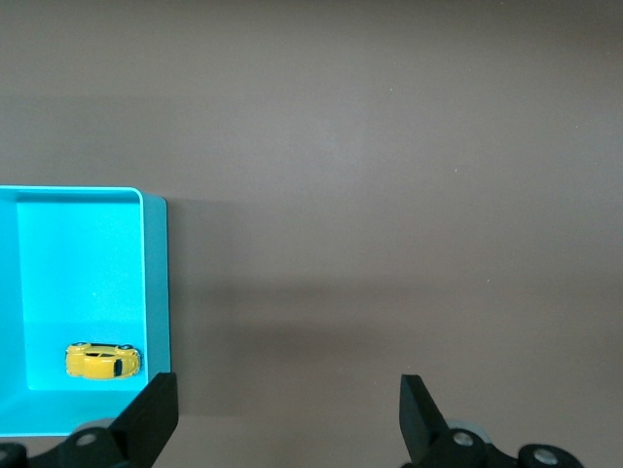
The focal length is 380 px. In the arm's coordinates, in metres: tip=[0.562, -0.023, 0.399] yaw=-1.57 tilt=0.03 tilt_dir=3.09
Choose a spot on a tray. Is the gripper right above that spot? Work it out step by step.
Tray: pixel (156, 283)
Spot straight below the gripper: (308, 248)
Error right in the picture ≈ -0.208 m
Error up in the picture ≈ -0.035 m
Picture right, in the arm's axes = (cos(yaw), sin(yaw)) = (cos(-1.57), sin(-1.57)) = (0.001, -1.000)
Picture up, in the arm's axes = (-sin(yaw), cos(yaw)) = (1.000, 0.001)
Move = error right * picture right + error up * picture up = -0.208 * (0.001, -1.000) + (-0.035) * (1.000, 0.001) = (-0.035, 0.208) m
Target = tip + move = (0.562, -0.023) + (-0.035, 0.208) = (0.527, 0.185) m
Distance to move = sqrt((-0.035)^2 + 0.208^2) = 0.211 m
Lined up (within 0.02 m)? 0.211 >= 0.02, so no
